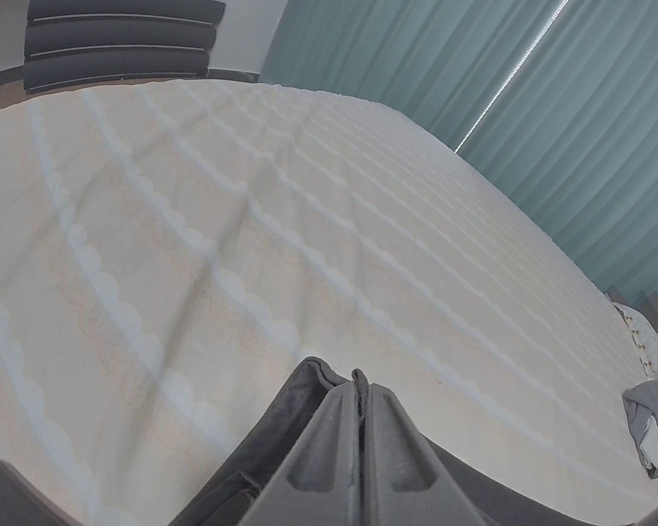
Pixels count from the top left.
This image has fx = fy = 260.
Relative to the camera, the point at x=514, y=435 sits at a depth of 19.3 cm.
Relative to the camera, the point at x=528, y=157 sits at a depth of 109.6 cm.
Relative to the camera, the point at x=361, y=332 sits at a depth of 21.4 cm.
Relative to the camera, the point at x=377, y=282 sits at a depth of 26.0 cm.
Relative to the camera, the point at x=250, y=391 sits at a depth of 15.1 cm.
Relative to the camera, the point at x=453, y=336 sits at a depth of 25.4 cm.
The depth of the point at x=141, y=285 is 16.0 cm.
